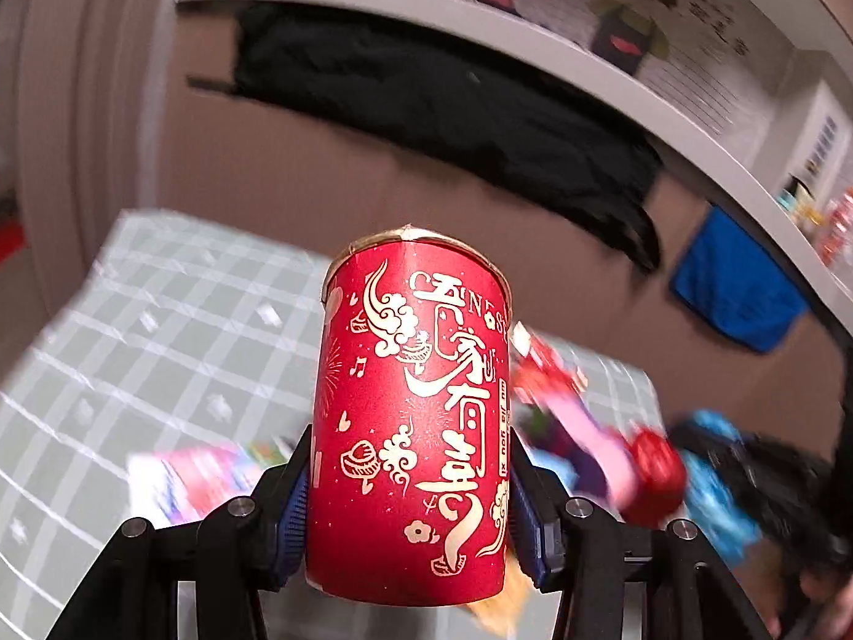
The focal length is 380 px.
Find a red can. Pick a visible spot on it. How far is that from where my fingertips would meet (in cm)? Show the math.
Where the fingertips would meet: pixel (407, 432), depth ≈ 13.1 cm
Red can: pixel (408, 494), depth ≈ 6.8 cm
Ahead = object depth - fingertip depth = 6.8 - 13.1 = -6.3 cm
Right of the fingertips ≈ 0.0 cm
Down from the fingertips ≈ -0.4 cm
Total distance = √(ahead² + right² + down²) = √((-6.3)² + 0.0² + (-0.4)²) = 6.3 cm
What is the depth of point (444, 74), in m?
0.42
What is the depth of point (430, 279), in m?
0.09
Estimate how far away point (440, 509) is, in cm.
6.8
